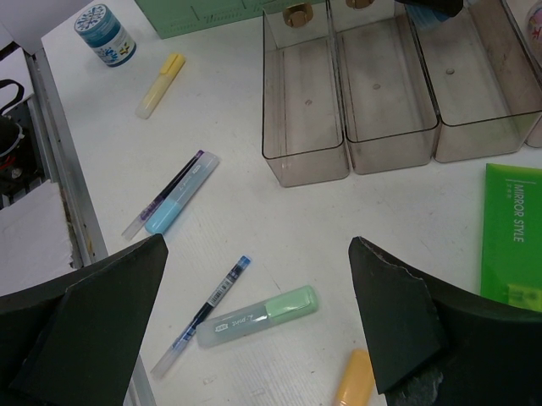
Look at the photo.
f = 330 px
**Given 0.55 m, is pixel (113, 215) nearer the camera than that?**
yes

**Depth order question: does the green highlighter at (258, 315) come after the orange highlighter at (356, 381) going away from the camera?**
yes

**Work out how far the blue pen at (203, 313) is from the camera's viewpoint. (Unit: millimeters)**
The depth is 326 mm.

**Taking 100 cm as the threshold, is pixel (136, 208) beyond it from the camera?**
no

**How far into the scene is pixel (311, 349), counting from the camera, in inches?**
11.3 in, roughly.

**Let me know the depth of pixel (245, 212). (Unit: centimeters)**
That's 36.6 cm.

